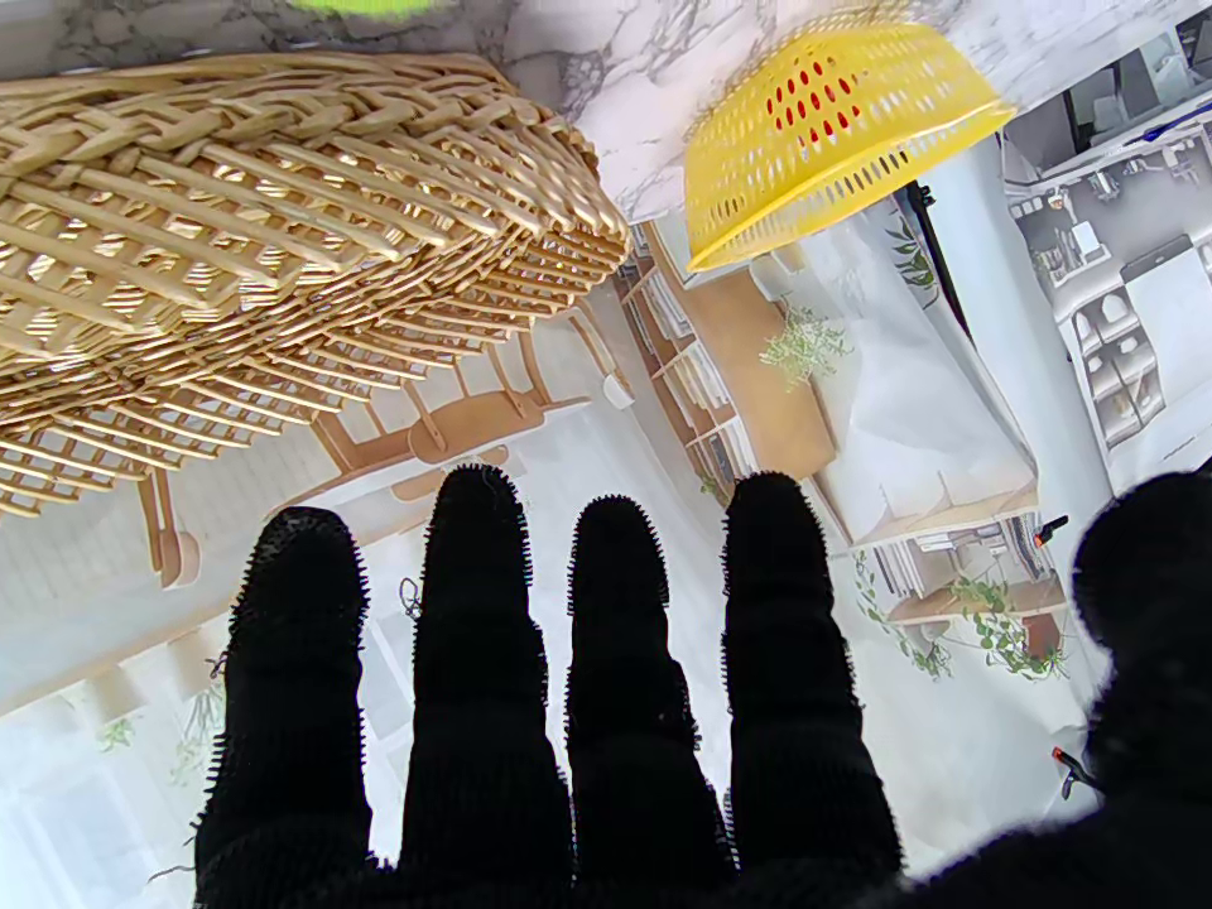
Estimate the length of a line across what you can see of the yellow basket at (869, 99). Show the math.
Physical size ≈ 15.1 cm
Edge pixels: (687, 203), (953, 49)
Apparent size = sqrt((953 - 687)^2 + (203 - 49)^2) = 307 px
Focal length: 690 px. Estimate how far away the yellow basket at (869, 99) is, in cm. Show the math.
Distance from the camera = focal length * physical size / apparent size = 690 * 15.1 / 307 = 33.9 cm
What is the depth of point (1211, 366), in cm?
257.6
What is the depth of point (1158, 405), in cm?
235.1
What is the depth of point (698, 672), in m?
0.832
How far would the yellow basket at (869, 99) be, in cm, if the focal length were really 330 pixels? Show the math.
Distance from the camera = focal length * physical size / apparent size = 330 * 15.1 / 307 = 16.2 cm
